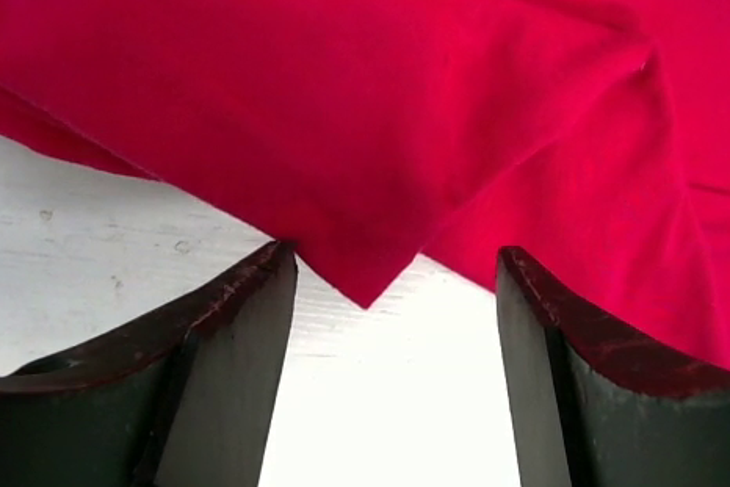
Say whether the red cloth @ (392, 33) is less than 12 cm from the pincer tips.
Yes

